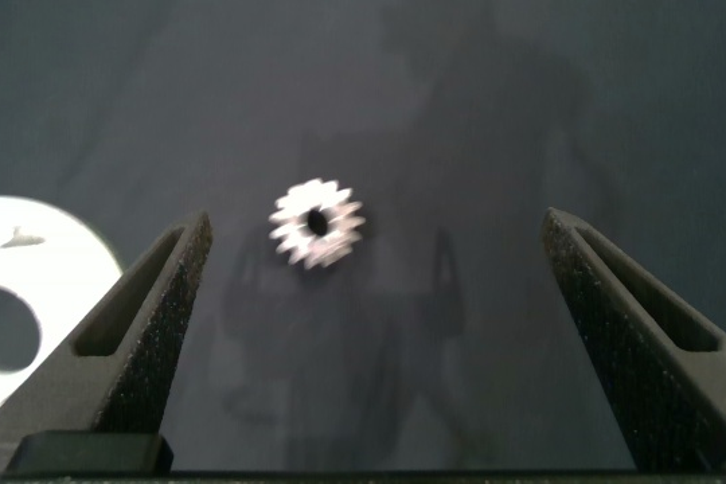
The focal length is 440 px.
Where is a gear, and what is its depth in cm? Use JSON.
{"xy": [316, 217], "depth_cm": 23.3}
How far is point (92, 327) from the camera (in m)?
0.08
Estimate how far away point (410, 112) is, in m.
0.24
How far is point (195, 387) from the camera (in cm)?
24.4
